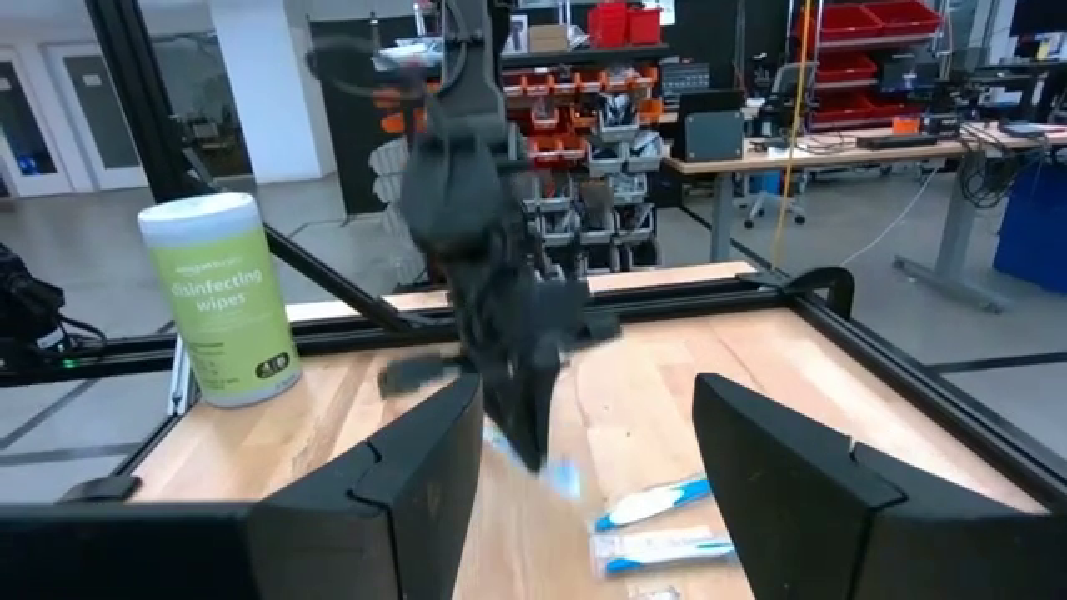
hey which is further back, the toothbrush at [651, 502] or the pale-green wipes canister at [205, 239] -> I think the pale-green wipes canister.
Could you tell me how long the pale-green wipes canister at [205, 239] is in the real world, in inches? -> around 8.6 in
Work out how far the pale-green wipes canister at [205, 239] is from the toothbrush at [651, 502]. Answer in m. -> 0.464 m
